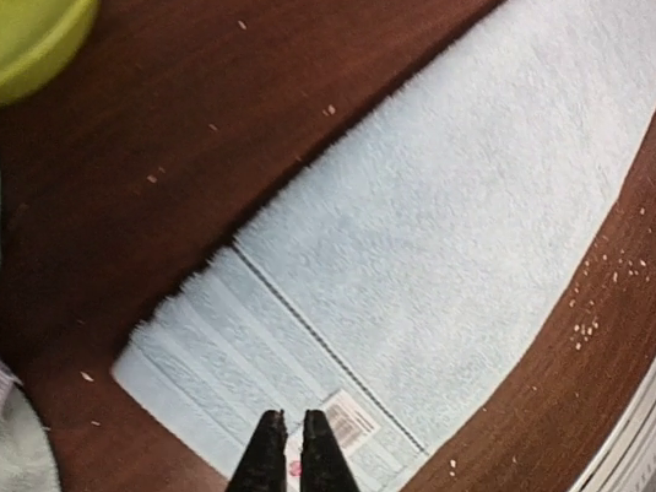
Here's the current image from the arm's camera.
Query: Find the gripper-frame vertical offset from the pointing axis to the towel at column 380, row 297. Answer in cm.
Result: 2.3 cm down
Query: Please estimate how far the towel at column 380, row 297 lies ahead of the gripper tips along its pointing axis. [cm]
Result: approx. 8.8 cm
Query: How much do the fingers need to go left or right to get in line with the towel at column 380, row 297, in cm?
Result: 4.0 cm to the right
